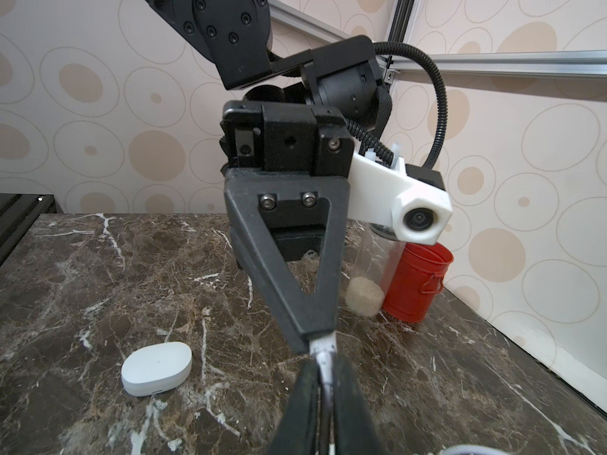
whether the spot at (32, 288) is farther from the viewer than the spot at (313, 356)
Write 1 for yes and 0 for no.
=> 1
I need to know: is the red tin at (415, 283) nearer the camera than the spot at (529, 273) is? Write 1 for yes and 0 for no.
=> 1
What depth does the camera see the spot at (111, 91) at (centimeters)?
=> 51.1
